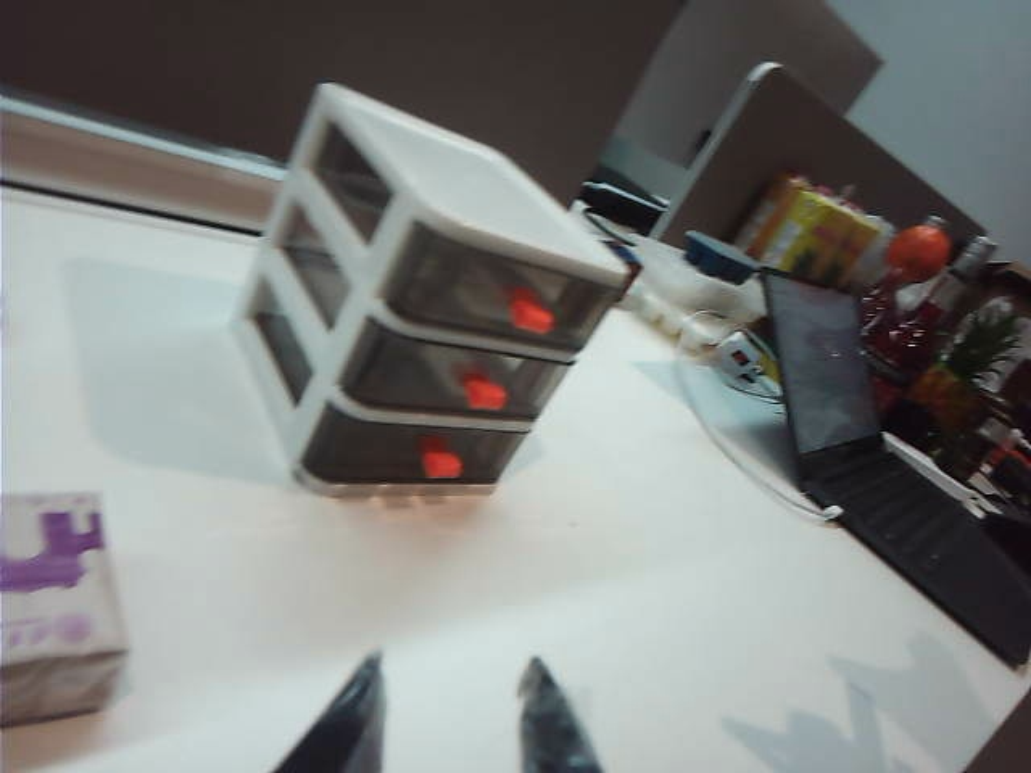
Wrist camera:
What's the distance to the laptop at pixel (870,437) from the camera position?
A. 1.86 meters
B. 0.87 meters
B.
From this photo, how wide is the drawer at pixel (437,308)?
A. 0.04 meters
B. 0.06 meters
A.
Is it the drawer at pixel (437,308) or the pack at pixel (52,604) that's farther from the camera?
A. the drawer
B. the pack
A.
